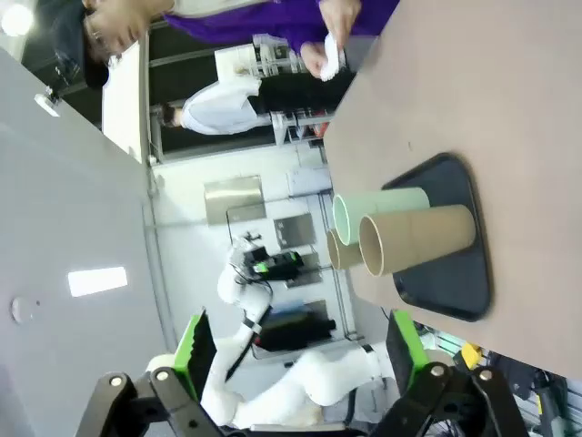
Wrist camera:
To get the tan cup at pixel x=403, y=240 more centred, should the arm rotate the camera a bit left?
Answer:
no
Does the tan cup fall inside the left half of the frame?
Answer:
no
